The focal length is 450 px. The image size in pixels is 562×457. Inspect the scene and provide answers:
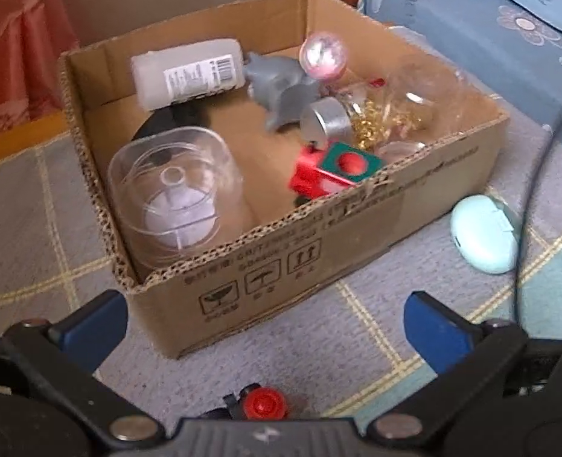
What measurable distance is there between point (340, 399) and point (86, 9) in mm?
976

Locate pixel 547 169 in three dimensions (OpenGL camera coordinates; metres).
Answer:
(0.232, 0.046, -0.340)

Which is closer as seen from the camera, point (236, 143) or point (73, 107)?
point (73, 107)

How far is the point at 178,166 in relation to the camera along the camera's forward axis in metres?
0.26

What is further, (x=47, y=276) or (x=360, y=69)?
(x=360, y=69)

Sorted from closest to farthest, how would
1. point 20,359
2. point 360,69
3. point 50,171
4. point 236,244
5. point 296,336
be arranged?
point 20,359 < point 236,244 < point 296,336 < point 50,171 < point 360,69

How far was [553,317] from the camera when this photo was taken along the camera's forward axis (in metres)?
0.25

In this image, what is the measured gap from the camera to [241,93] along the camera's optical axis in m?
0.38

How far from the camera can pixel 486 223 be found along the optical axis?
275 mm

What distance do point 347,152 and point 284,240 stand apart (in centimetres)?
7.8

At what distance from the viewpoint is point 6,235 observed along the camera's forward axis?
0.29 m

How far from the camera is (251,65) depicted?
33.4cm

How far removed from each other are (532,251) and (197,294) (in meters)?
0.23

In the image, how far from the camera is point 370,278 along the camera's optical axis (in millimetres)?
276

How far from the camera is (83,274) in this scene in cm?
27.3

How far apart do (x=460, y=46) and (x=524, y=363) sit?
2.678 feet

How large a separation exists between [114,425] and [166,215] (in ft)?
0.61

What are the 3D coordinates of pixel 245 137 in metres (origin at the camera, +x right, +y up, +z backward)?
(-0.027, 0.069, -0.337)

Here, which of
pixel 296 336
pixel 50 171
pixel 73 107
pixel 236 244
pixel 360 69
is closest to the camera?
pixel 236 244

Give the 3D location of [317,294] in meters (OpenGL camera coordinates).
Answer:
(0.022, -0.040, -0.270)

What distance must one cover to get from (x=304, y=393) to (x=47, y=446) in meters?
0.19

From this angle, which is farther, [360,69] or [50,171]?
[360,69]

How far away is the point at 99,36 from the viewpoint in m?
0.92
